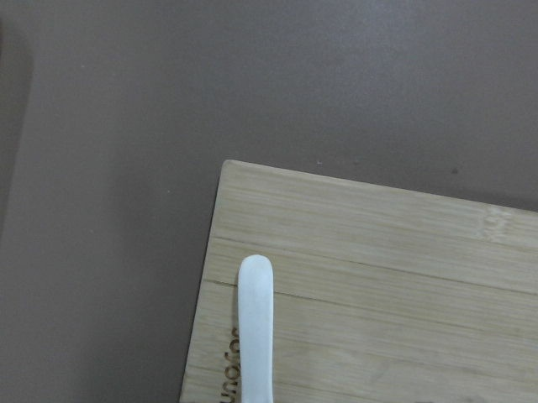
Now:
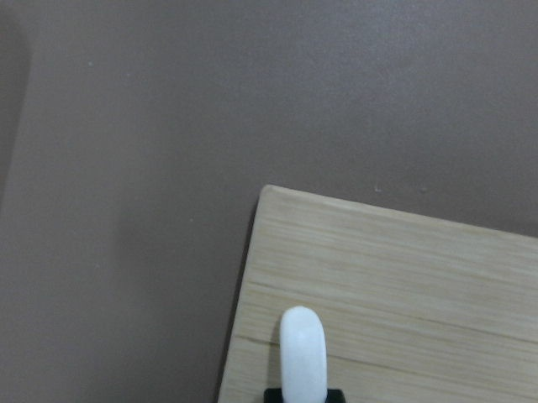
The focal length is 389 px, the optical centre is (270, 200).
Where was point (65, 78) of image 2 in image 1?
[42, 12]
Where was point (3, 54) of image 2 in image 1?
out of view
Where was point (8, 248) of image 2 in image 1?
out of view
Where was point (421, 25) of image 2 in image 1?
out of view
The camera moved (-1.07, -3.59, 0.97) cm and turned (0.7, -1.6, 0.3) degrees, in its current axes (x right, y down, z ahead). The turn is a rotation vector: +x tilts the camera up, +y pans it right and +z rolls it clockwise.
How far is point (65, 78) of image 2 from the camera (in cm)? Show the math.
Same point in image 1: (42, 12)
Lens distortion: small
Corrected for the turn = (42, 12) rotated by (-0.7, 1.6, -0.3) degrees = (57, 22)
Shift in y = 22 - 78 = -56 px
Pixels from centre = 22 - 200 = -178 px
Depth = (focal length × move down - pixels from centre × move ahead) / shift = (389 × (-3.59) - (-178) × 0.97) / (-56) = (-1396.51 - (-172.66)) / (-56) = -1223.85 / (-56) = 21.9 cm
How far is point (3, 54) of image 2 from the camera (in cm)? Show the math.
Same point in image 1: out of view, so can't triangulate
Depth by eye ≈ 21.5 cm
